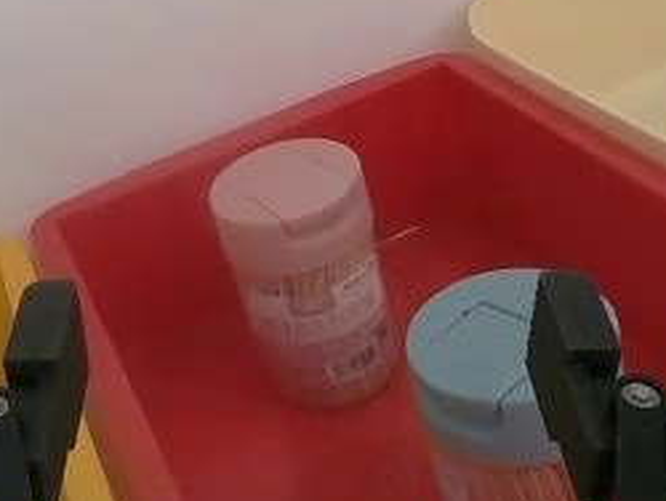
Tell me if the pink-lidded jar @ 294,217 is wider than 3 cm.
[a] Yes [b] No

a

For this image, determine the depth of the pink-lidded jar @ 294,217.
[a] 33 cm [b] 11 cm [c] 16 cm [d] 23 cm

a

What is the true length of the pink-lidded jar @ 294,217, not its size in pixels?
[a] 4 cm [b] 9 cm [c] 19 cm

b

